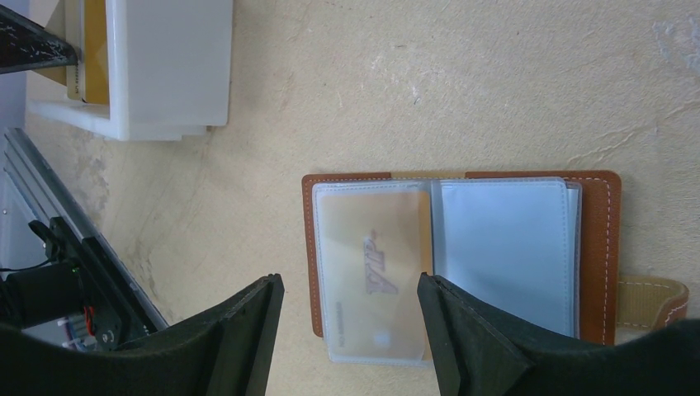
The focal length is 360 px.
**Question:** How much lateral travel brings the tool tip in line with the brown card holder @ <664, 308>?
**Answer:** right: 0.120 m

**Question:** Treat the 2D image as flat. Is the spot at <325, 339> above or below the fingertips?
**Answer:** below

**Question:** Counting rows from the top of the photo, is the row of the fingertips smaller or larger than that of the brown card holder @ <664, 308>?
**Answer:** smaller

